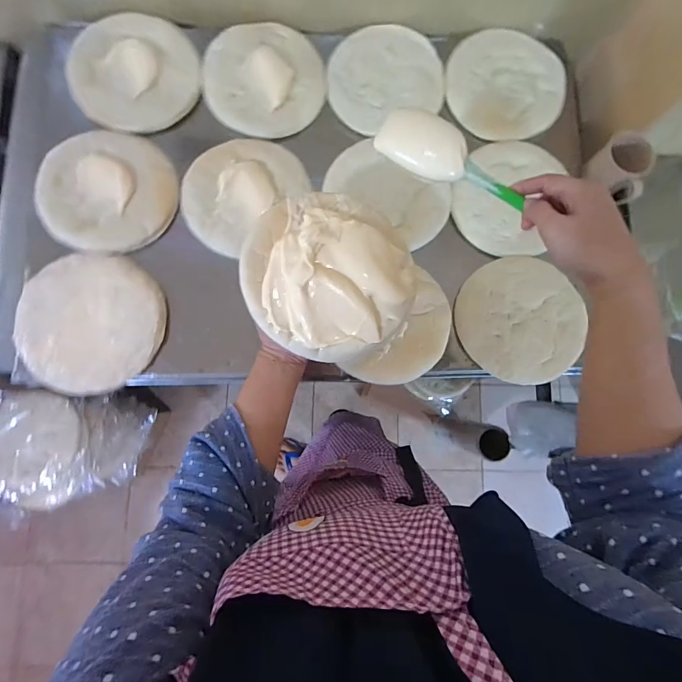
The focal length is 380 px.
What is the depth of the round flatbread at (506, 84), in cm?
66.3
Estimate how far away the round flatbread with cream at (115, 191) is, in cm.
57.4
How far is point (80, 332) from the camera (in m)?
0.538
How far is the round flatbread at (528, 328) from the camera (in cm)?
59.2
